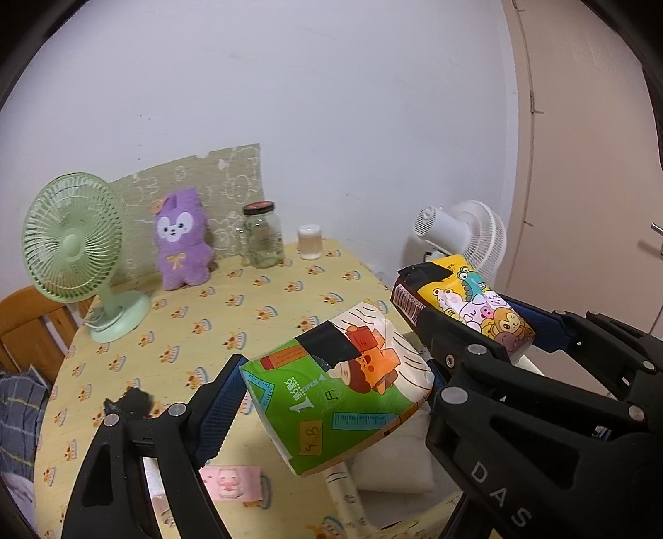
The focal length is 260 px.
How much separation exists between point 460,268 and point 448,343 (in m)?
0.06

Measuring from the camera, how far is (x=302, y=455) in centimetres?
7.8

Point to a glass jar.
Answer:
(260,236)

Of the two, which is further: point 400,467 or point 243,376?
point 400,467

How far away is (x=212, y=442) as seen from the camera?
6.9cm

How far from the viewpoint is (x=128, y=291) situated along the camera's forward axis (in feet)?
1.51

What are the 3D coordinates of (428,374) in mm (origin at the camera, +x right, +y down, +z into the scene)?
(40, 36, 99)

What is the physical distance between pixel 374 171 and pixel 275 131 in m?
0.30

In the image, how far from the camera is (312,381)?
0.311 ft

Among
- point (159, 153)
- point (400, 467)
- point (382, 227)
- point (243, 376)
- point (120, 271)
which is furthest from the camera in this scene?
point (382, 227)

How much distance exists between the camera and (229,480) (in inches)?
7.01

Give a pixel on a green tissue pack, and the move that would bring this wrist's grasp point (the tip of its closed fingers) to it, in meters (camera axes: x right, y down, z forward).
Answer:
(340, 386), offset (0.003, 0.003, -0.036)

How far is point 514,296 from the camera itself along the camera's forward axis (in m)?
1.01

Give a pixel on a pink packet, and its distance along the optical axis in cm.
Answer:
(229, 483), 17.5 cm

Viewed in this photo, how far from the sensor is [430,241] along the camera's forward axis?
657mm

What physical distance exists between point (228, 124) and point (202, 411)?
0.61m

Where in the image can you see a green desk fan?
(79, 253)

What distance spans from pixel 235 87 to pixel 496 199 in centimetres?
106.0

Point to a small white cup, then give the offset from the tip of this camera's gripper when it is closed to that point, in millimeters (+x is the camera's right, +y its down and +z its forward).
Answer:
(310, 243), offset (-53, -141, 441)

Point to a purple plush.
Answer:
(182, 244)

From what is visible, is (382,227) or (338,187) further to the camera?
(382,227)

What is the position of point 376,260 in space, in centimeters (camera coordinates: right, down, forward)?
(13.6, -9.5, 81.7)

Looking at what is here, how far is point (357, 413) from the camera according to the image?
88 mm
